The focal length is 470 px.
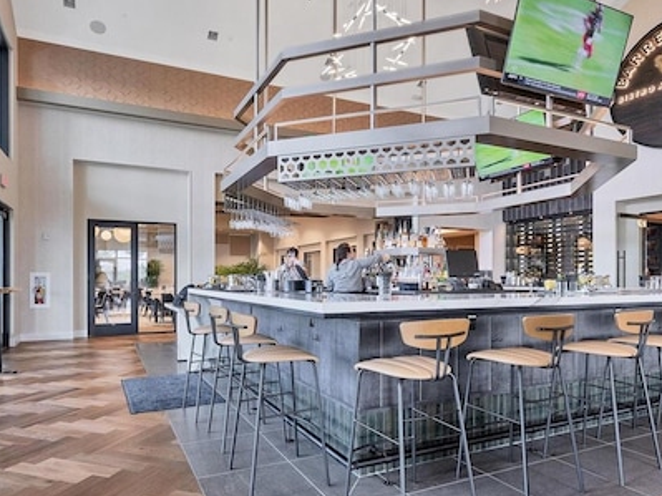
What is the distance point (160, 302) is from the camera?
955cm

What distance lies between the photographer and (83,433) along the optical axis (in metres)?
3.28

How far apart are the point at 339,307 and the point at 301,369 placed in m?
1.07

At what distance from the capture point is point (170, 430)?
3.40 meters

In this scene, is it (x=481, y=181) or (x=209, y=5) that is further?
(x=209, y=5)

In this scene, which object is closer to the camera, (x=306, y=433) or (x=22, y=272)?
(x=306, y=433)

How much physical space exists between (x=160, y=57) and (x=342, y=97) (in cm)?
426

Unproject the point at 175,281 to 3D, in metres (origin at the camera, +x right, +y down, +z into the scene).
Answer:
(-3.27, 0.71, 9.57)

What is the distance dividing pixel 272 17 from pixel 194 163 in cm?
315

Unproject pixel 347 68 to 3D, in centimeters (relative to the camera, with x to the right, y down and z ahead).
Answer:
(30, -355, 961)

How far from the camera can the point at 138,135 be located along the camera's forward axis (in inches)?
360

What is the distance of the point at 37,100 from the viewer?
819 cm

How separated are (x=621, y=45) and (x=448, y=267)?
11.9 ft

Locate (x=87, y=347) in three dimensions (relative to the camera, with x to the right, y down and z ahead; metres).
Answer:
(-3.98, 1.63, 7.34)

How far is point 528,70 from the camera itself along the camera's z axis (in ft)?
10.9

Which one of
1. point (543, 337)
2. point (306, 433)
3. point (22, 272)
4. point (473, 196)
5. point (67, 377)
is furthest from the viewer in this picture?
point (22, 272)

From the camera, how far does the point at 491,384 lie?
3203 mm

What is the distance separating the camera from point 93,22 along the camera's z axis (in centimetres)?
832

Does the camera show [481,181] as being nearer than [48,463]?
No

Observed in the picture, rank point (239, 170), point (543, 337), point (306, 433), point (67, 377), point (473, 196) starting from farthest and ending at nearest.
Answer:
1. point (473, 196)
2. point (67, 377)
3. point (239, 170)
4. point (306, 433)
5. point (543, 337)

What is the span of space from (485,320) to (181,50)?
27.6 feet

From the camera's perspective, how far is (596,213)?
10.1m

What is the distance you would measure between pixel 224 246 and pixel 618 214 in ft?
40.8
